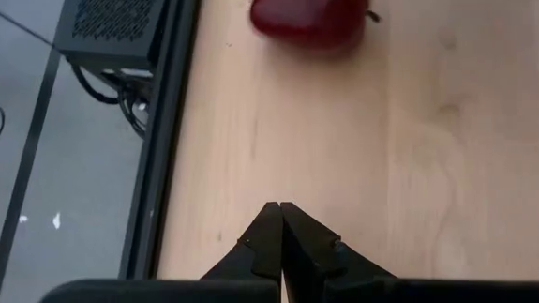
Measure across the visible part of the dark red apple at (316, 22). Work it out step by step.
Physical size ≈ 7.6 cm
Endpoints: (252, 22), (365, 22)
Apparent size = 365 - 252 = 113 px
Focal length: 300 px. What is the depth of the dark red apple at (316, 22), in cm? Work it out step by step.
Depth = focal length * physical size / apparent size = 300 * 7.6 / 113 = 20.2 cm
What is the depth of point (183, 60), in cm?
24.5
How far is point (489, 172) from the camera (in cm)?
19.4
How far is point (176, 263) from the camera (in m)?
0.22
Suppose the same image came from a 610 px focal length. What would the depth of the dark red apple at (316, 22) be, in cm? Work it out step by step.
Depth = focal length * physical size / apparent size = 610 * 7.6 / 113 = 41.0 cm
